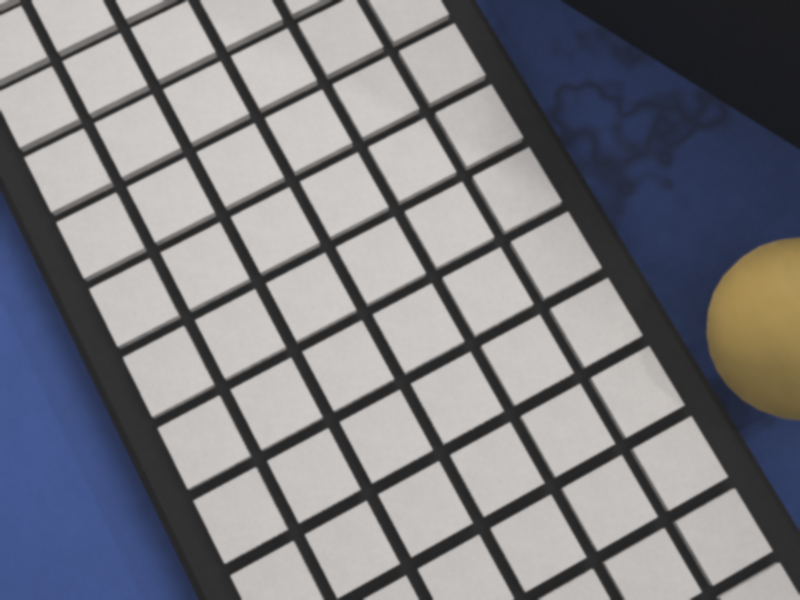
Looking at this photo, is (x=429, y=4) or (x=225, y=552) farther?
(x=429, y=4)

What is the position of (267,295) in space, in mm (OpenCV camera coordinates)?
(-32, -1, 271)

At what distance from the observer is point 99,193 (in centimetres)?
27.7

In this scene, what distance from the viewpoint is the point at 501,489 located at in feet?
0.845

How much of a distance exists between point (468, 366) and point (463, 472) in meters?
0.025

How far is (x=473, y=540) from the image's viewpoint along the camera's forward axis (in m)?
0.255

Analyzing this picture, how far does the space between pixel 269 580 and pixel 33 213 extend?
4.21 inches

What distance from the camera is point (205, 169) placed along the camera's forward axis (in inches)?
10.97

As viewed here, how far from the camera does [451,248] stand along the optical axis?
271mm

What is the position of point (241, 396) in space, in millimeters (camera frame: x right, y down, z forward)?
(-37, 23, 263)

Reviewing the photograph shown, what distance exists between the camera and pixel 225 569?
256 millimetres

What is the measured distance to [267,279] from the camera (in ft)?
0.893

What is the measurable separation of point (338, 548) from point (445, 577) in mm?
25

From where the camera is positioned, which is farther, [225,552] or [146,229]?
[146,229]

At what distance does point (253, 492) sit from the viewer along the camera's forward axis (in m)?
0.257

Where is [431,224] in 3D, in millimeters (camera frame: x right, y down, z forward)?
(8, -18, 272)

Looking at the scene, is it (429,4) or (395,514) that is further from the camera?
(429,4)

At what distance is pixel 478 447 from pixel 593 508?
3.0 centimetres

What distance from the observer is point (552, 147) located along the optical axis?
0.280m

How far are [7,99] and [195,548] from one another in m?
0.121

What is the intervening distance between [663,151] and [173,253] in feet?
0.425
